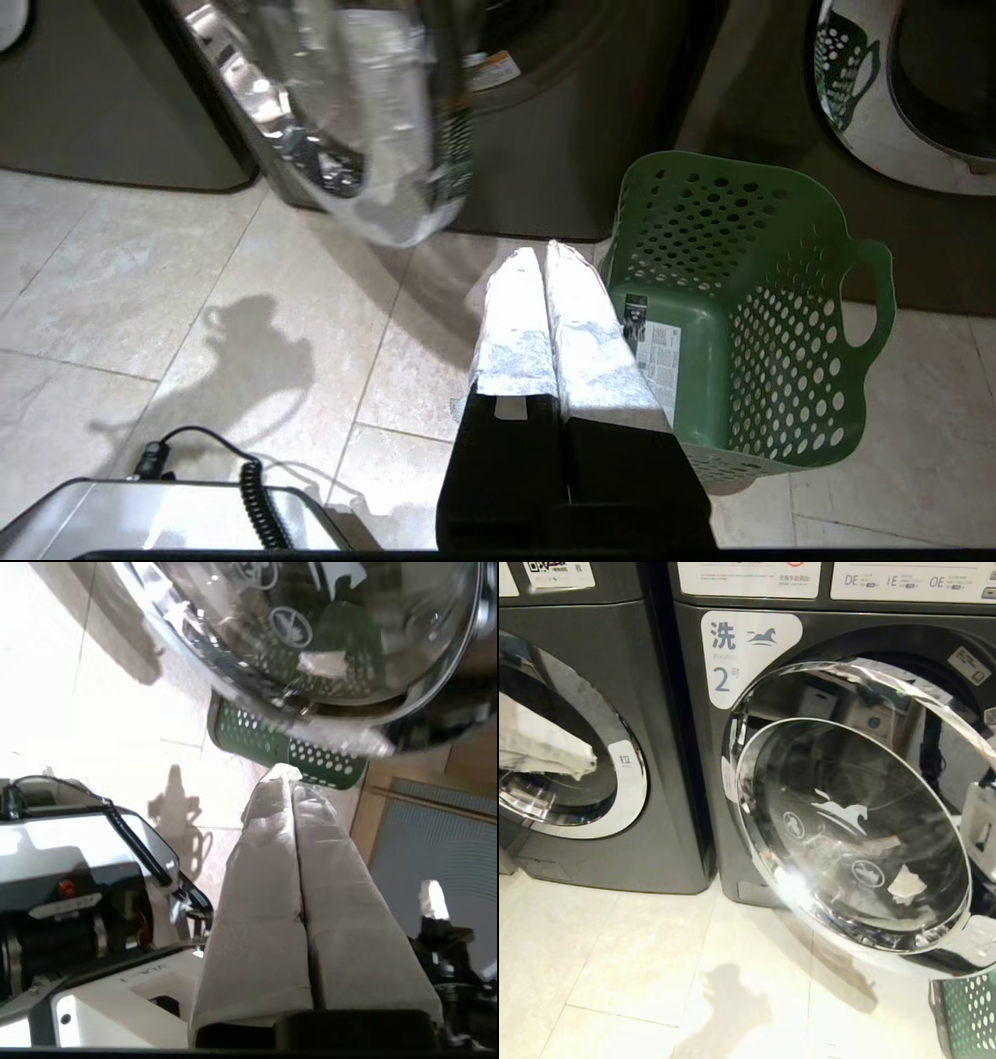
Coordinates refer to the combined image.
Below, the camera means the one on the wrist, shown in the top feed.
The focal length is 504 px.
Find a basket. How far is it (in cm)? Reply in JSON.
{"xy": [746, 310], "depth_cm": 81.5}
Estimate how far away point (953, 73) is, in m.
0.532
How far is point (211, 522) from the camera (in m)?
0.488
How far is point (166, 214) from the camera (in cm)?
101.4
